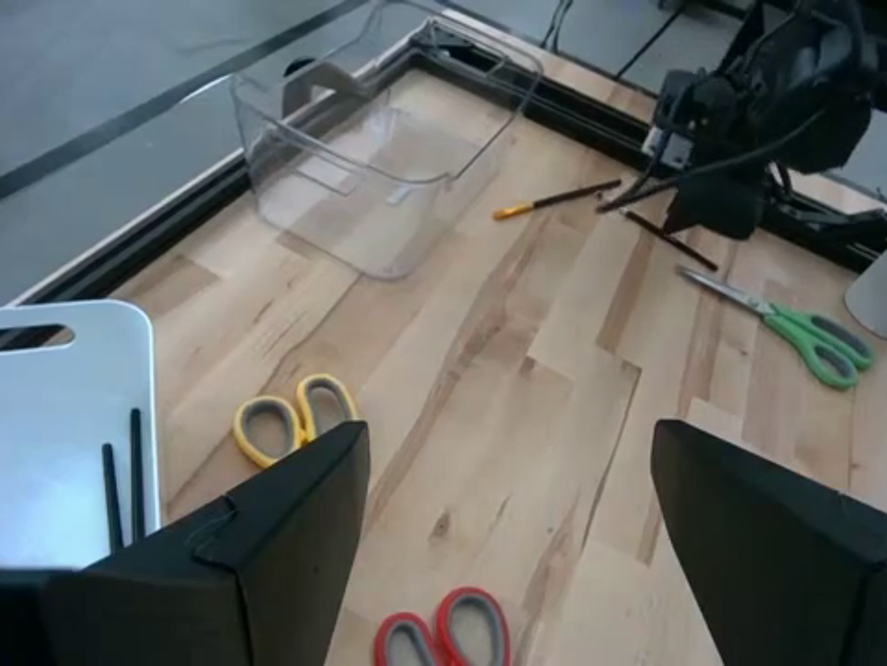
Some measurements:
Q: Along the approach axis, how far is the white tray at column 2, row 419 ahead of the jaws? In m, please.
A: 0.206 m
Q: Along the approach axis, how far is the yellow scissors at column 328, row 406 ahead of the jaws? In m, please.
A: 0.258 m
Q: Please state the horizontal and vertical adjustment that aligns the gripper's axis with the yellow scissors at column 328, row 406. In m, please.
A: 0.099 m to the left and 0.120 m down
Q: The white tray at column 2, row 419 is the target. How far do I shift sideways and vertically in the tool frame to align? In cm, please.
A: 27.4 cm to the left and 10.4 cm down
